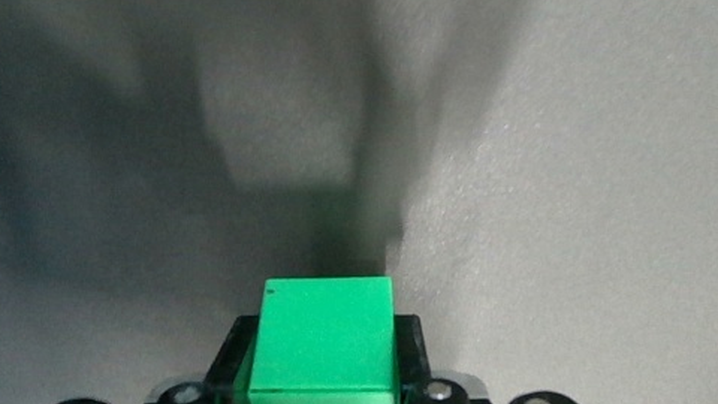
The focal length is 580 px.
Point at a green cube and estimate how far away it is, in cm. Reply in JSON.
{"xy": [325, 364], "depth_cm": 12.5}
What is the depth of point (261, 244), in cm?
17.1
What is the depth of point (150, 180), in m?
0.158
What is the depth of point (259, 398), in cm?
12.1
